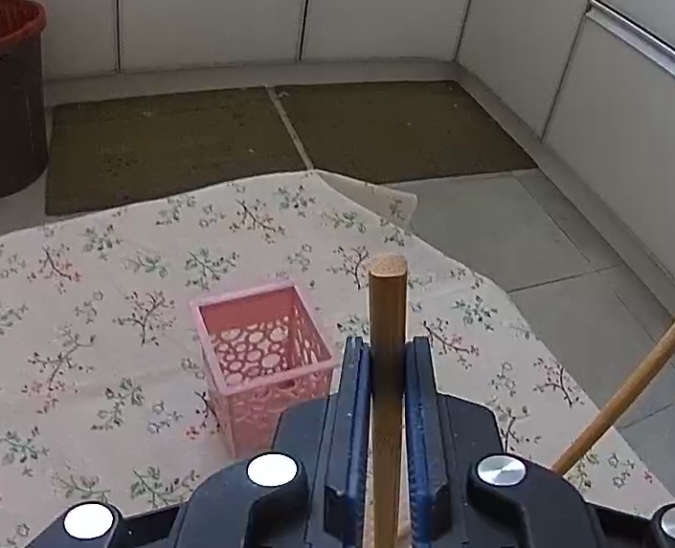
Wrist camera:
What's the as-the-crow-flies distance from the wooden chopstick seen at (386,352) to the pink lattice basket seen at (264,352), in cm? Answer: 30.3cm
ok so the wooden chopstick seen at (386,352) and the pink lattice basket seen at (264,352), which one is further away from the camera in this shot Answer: the pink lattice basket
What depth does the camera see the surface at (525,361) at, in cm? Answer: 50.4cm
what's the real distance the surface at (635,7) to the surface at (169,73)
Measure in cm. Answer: 95.1cm
